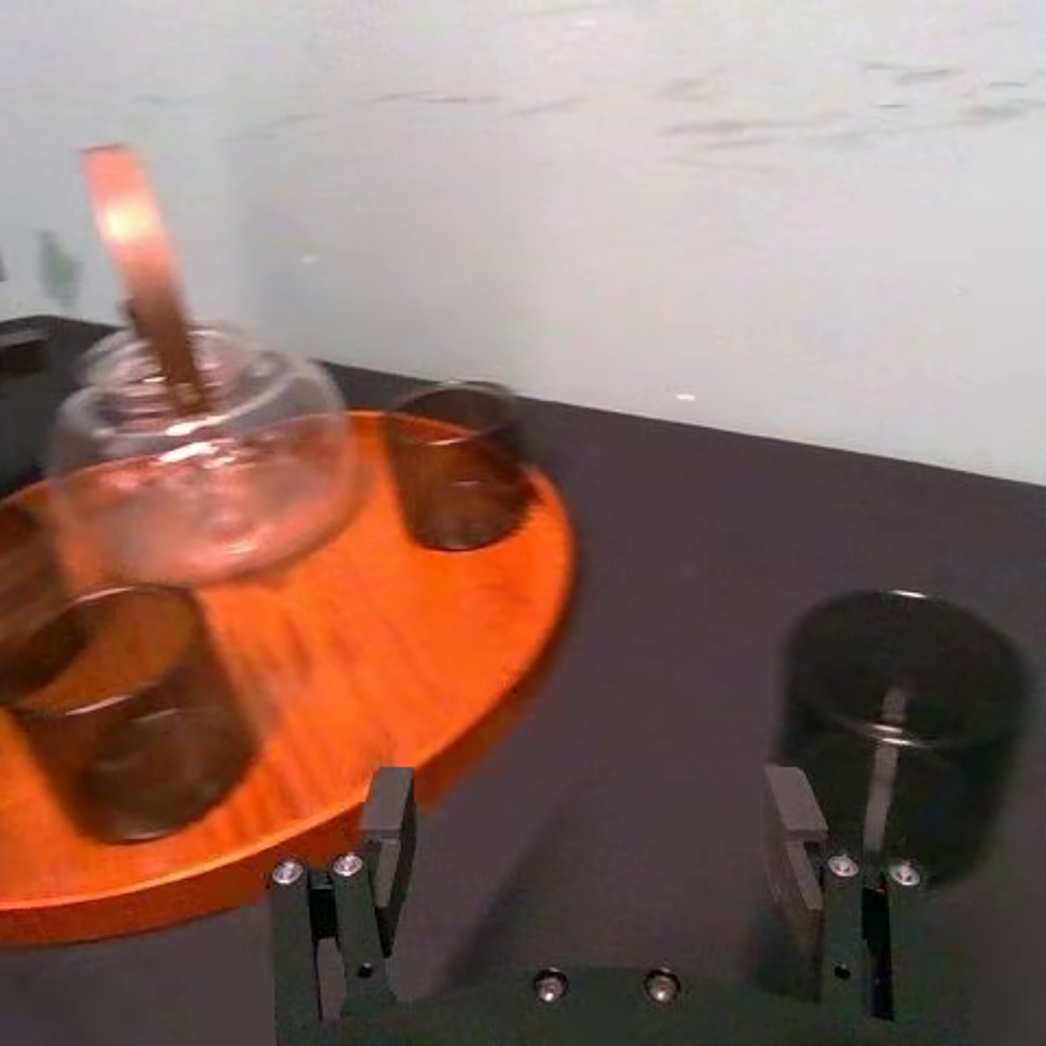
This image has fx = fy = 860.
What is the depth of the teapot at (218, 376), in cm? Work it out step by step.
Actual size ≈ 11.2 cm
Edges: (88, 360), (337, 391)
Size in pixels = sqrt((337 - 88)^2 + (391 - 360)^2) = 251 px
Depth = focal length * actual size / size in pixels = 860 * 11.2 / 251 = 38.4 cm
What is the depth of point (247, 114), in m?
0.583
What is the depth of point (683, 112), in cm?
42.5
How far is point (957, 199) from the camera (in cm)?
38.1
